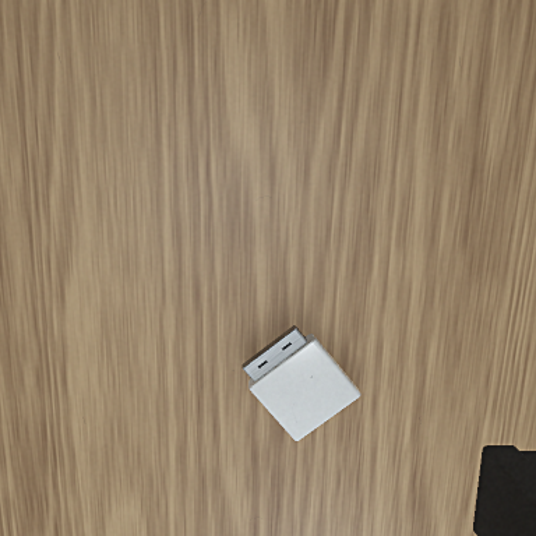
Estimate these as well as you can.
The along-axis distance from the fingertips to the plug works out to 11 centimetres.
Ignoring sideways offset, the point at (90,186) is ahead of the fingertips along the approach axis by 12 centimetres.
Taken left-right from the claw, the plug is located 3 centimetres right.
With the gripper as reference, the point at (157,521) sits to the left.
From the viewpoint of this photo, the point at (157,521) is 25 centimetres away.
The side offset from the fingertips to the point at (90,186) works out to 6 centimetres left.
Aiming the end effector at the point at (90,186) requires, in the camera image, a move up.
